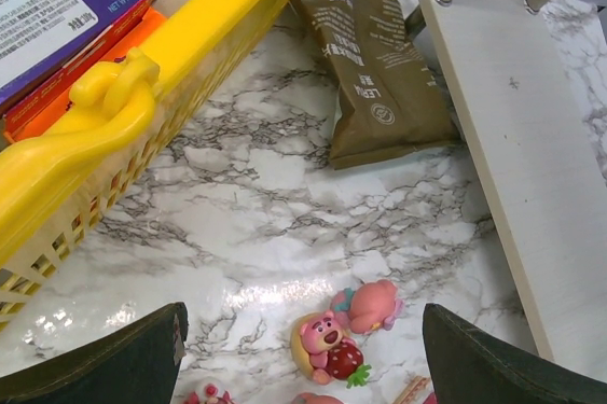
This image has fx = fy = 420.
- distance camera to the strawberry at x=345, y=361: 340 millimeters.
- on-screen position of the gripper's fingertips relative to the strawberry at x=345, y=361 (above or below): Above.
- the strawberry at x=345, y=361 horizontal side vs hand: Right.
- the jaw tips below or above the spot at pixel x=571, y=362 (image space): Above.
